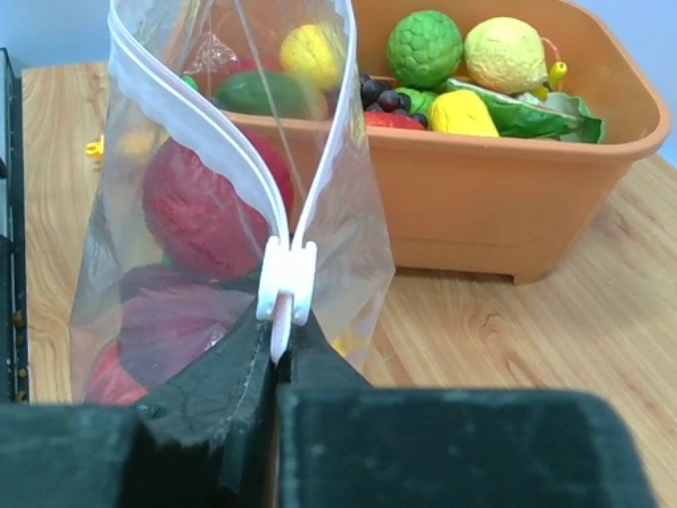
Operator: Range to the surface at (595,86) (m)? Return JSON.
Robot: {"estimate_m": 0.522}
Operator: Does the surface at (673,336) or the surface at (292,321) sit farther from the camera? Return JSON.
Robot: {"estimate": "surface at (673,336)"}
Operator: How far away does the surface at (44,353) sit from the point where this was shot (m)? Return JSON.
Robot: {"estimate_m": 0.420}
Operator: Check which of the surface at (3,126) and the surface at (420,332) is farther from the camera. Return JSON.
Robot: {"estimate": "surface at (3,126)"}
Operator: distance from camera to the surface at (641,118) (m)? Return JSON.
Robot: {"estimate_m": 0.446}
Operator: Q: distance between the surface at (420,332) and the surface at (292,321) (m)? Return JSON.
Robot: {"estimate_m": 0.368}
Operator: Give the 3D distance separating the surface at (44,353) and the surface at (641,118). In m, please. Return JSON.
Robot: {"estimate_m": 0.491}
